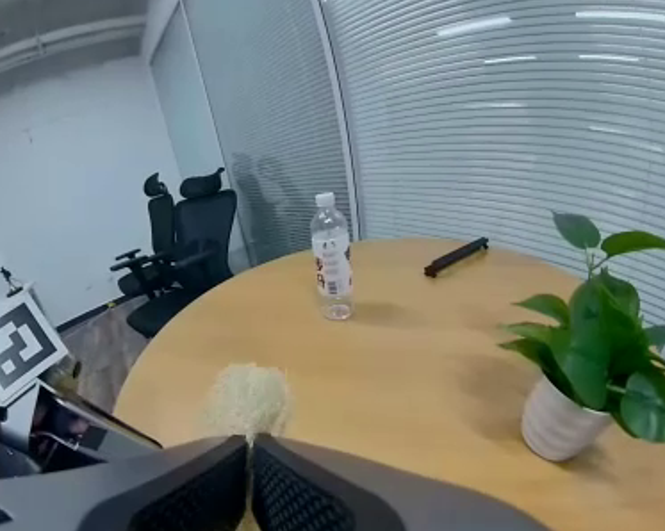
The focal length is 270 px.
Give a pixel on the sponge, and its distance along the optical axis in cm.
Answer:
(246, 394), 10.5 cm

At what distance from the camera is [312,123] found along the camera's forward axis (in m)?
1.140

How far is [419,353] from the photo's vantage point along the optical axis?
0.396 m

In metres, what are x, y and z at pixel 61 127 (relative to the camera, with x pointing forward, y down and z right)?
(1.609, -1.468, -2.406)

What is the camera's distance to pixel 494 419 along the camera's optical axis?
275mm

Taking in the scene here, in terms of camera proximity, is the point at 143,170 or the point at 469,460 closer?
the point at 469,460

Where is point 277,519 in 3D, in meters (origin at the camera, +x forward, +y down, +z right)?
(0.066, 0.085, -0.013)

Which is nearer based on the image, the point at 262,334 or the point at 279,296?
the point at 262,334

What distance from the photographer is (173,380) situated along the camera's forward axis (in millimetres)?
373

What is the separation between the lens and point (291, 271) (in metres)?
0.773

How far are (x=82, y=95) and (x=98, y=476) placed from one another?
330.8 cm

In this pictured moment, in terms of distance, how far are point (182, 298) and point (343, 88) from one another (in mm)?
1304

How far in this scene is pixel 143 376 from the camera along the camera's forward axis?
0.379m

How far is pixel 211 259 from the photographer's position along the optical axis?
4.372 ft

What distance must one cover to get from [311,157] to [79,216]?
233.9cm

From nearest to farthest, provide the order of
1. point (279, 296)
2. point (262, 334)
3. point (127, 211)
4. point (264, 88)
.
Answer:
point (262, 334) < point (279, 296) < point (264, 88) < point (127, 211)

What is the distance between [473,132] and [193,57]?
6.260 ft

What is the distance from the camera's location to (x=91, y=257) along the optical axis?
195.5 cm
